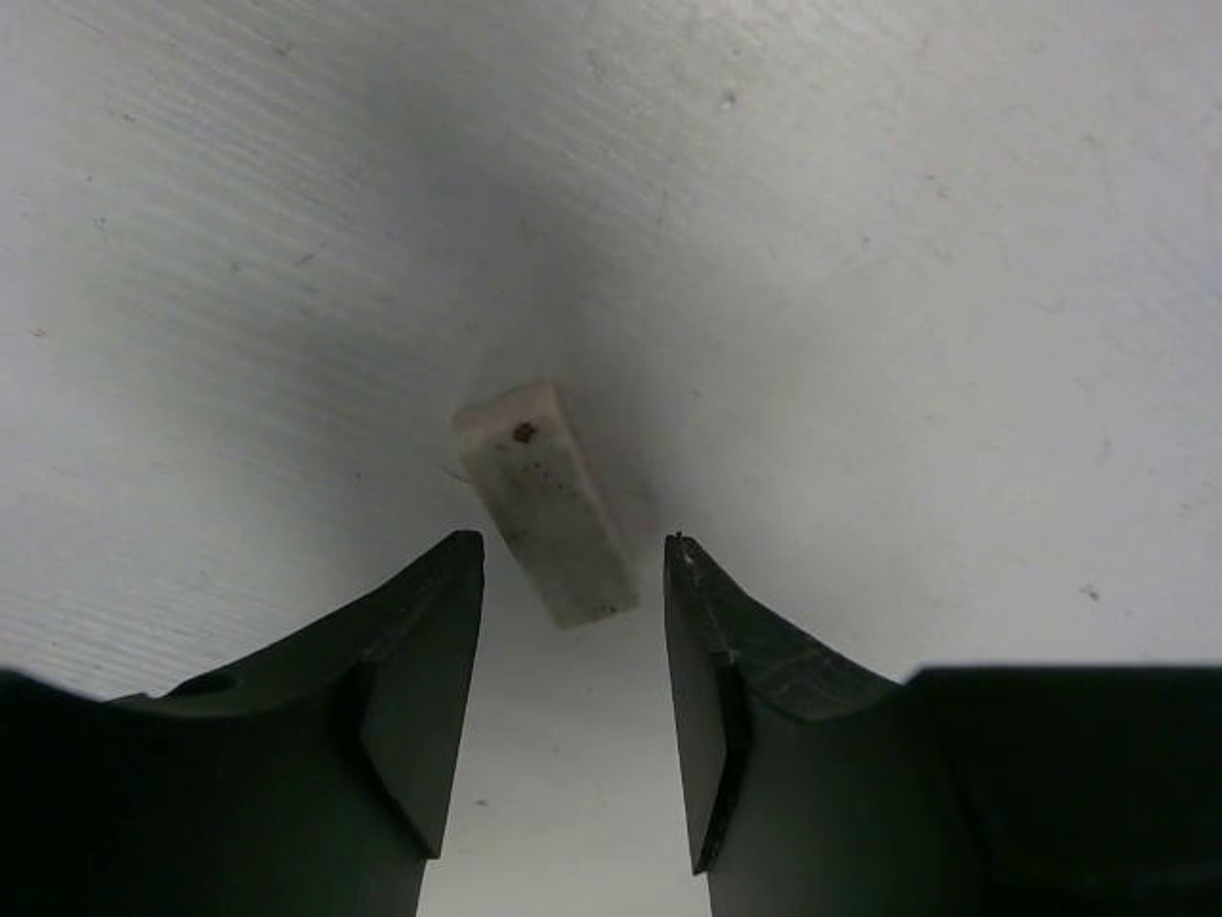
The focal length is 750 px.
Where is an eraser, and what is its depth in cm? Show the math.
Pixel: (547, 501)
Edges: (499, 530), (595, 485)
Size in pixels = √((595 − 499)² + (530 − 485)²) = 106 px
Actual size ≈ 2.1 cm
Depth = focal length × actual size ÷ size in pixels = 750 × 2.1 ÷ 106 = 14.9 cm
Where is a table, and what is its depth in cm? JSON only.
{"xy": [917, 287], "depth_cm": 13.6}
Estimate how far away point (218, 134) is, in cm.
11.0
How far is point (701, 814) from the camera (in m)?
0.10
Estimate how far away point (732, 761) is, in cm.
7.8
